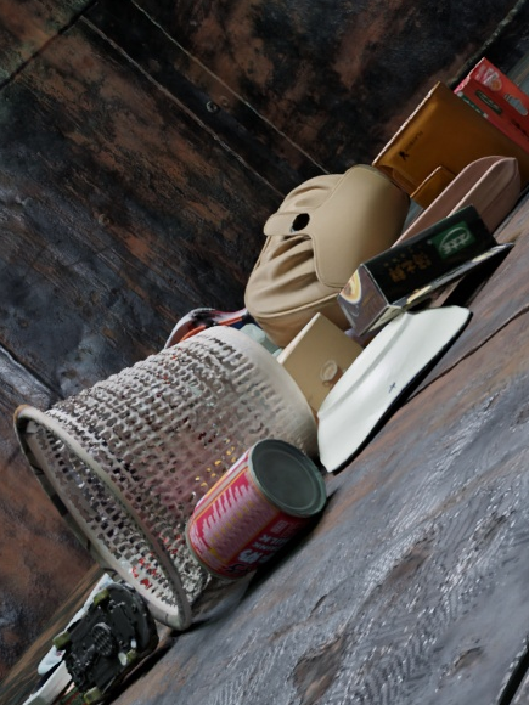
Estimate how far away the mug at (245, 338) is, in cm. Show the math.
Edges: (188, 332), (272, 435)
Real size ≈ 14.1 cm
Apparent size = √((272 - 188)² + (435 - 332)²) = 133 px
Focal length ≈ 1120 px
Depth = focal length × real size / apparent size = 1120 × 14.1 / 133 = 118.7 cm
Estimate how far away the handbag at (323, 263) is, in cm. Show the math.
Edges: (377, 168), (272, 340)
Real size ≈ 20.5 cm
Apparent size = √((377 - 272)² + (340 - 168)²) = 202 px
Depth = focal length × real size / apparent size = 1120 × 20.5 / 202 = 113.7 cm
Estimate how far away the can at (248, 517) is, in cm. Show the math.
Edges: (199, 562), (311, 458)
Real size ≈ 10.9 cm
Apparent size = √((311 - 199)² + (562 - 458)²) = 153 px
Depth = focal length × real size / apparent size = 1120 × 10.9 / 153 = 79.8 cm
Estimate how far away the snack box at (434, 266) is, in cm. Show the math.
Edges: (345, 316), (485, 222)
Real size ≈ 14.2 cm
Apparent size = √((485 - 345)² + (316 - 222)²) = 169 px
Depth = focal length × real size / apparent size = 1120 × 14.2 / 169 = 94.1 cm
